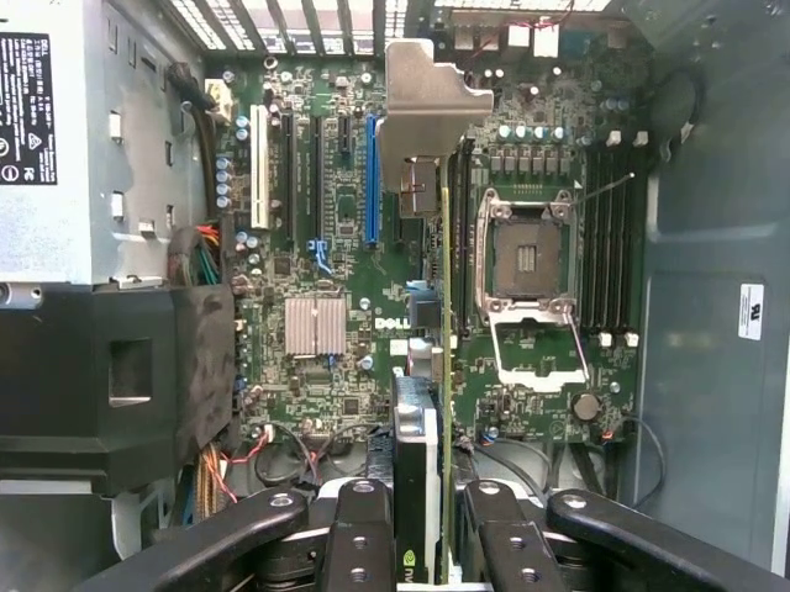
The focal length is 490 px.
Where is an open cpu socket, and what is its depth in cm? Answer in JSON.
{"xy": [530, 260], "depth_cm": 36.4}
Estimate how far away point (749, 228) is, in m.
0.26
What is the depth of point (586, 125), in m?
0.36
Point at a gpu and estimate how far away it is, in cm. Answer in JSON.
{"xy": [419, 455], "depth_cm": 12.0}
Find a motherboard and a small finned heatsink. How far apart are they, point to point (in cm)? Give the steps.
Motherboard: pixel (358, 395), depth ≈ 36.9 cm
Small finned heatsink: pixel (315, 326), depth ≈ 35.8 cm
Gap across the image ≈ 6.1 cm
Depth gap = 36.9 - 35.8 = 1.1 cm
Straight-line distance = √(gap across the image² + depth gap²) = √(6.1² + 1.1²) = 6.2 cm
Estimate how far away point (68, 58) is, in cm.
20.8
